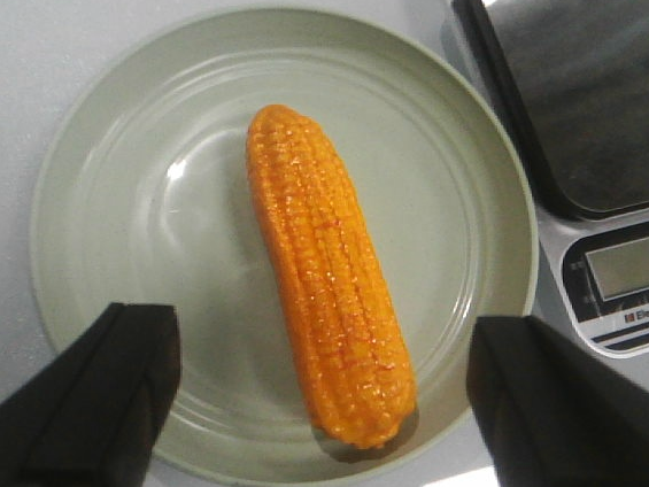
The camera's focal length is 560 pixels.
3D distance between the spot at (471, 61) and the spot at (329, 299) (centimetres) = 14.1
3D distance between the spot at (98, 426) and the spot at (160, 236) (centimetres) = 16.7
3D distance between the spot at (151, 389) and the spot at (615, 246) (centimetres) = 21.9
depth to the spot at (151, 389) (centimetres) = 9.2
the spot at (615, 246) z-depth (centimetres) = 24.6
